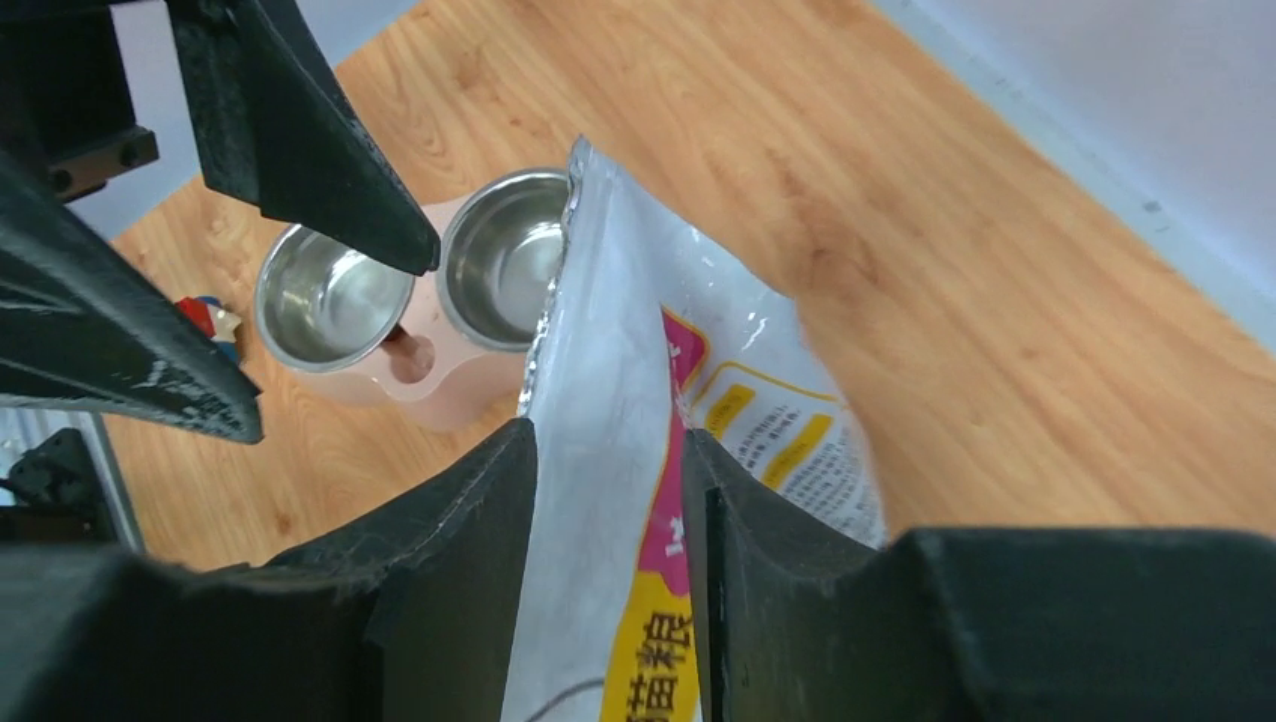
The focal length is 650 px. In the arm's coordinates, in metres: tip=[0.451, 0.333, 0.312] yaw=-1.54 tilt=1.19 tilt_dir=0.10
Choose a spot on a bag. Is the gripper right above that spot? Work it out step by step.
Bag: pixel (602, 376)
Going straight down, the gripper lands at: (621, 448)
Gap right in the picture ≈ -0.003 m
Gap up in the picture ≈ 0.018 m
Picture right, in the arm's axes = (cos(yaw), sin(yaw)) = (cos(-1.54), sin(-1.54)) = (0.031, -1.000)
Picture up, in the arm's axes = (-sin(yaw), cos(yaw)) = (1.000, 0.031)
Move = gap right × picture right + gap up × picture up = -0.003 × (0.031, -1.000) + 0.018 × (1.000, 0.031) = (0.018, 0.004) m
Goal = tip + move = (0.451, 0.333) + (0.018, 0.004) = (0.469, 0.337) m
Distance to move = √(0.018² + 0.004²) = 0.018 m
Lined up (within 0.02 m)? 0.018 < 0.02, so yes
